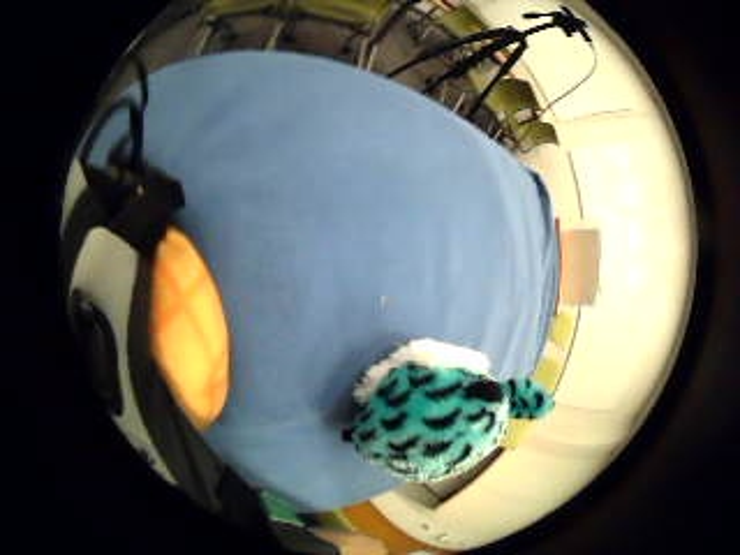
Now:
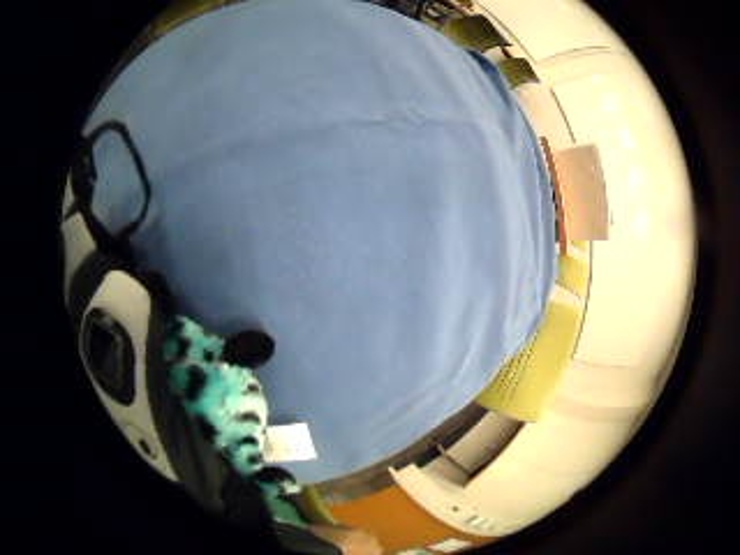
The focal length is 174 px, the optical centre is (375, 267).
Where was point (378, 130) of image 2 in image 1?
[503, 319]
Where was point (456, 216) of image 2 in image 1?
[510, 345]
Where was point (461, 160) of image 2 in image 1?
[520, 315]
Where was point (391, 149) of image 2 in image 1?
[503, 326]
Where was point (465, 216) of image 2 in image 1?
[513, 343]
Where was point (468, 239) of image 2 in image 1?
[511, 352]
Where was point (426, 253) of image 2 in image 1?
[498, 364]
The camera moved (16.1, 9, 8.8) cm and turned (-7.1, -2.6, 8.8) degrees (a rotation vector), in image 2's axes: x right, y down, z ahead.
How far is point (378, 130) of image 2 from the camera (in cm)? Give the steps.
Match in image 1: (503, 319)
Lens distortion: too large to triangulate
Estimated depth ≈ 7.9 cm
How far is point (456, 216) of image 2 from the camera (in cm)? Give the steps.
Match in image 1: (510, 345)
Lens distortion: too large to triangulate
Estimated depth ≈ 10.7 cm
